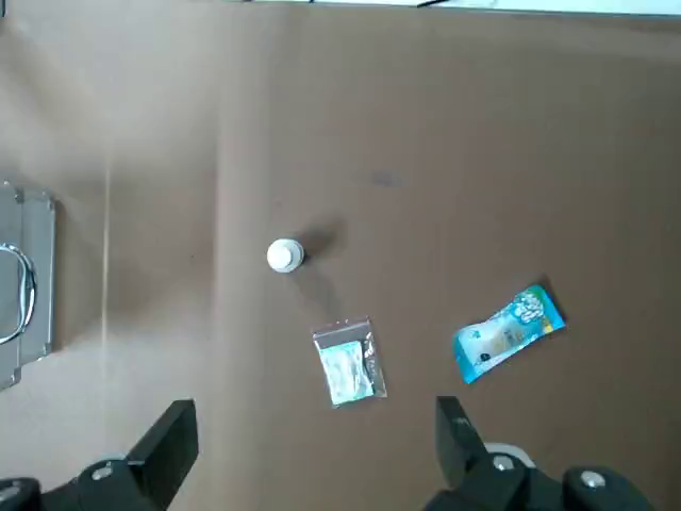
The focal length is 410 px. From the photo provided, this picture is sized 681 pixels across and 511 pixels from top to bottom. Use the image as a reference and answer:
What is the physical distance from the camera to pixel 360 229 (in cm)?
62.4

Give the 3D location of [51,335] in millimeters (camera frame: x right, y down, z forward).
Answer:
(-446, 121, 627)

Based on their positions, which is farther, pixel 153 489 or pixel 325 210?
pixel 325 210

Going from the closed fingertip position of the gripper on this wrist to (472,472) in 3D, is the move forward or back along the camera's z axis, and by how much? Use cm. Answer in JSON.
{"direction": "back", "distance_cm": 6.1}

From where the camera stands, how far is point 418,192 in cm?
62.2

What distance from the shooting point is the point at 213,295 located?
0.629m

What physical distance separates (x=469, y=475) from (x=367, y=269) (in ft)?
1.749

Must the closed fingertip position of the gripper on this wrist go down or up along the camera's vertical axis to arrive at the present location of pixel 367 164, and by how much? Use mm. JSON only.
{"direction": "up", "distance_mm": 194}

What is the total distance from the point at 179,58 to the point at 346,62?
9.90 inches

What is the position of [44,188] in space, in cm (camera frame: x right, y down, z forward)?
(-45.5, -10.4, 62.4)

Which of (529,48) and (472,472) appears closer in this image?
(472,472)

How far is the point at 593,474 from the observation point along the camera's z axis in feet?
0.297

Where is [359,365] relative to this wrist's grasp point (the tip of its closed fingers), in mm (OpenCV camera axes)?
(35, 111, 474)

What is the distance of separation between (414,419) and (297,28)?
62.1cm

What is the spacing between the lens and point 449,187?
2.039 ft

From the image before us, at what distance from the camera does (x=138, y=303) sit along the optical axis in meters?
0.630

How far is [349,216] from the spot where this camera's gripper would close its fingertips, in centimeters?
48.3

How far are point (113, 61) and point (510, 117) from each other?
1.982ft

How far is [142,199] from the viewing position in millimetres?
624

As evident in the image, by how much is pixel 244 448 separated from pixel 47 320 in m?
0.354

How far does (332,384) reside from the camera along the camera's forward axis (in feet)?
2.072

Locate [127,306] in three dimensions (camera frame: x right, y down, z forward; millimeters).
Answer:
(-330, 75, 630)

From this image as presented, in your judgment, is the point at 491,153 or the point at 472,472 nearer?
the point at 472,472

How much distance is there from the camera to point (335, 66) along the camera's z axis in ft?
2.019

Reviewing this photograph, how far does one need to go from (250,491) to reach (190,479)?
0.095 metres
